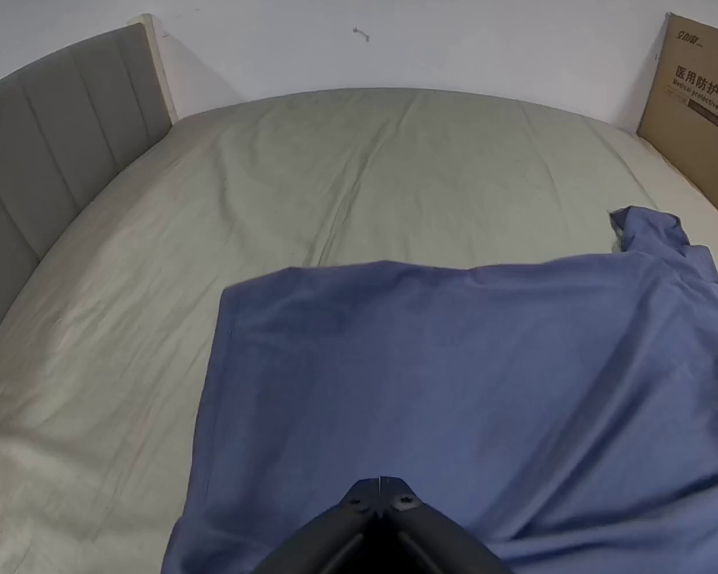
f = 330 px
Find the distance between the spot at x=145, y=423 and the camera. roughly 20.8 cm
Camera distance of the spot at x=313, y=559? roughly 5.5 cm
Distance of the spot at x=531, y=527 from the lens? roughly 14.2 cm
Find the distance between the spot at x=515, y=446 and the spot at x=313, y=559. roughly 17.6 cm
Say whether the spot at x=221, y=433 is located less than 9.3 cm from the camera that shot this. no
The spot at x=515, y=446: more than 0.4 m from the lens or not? no
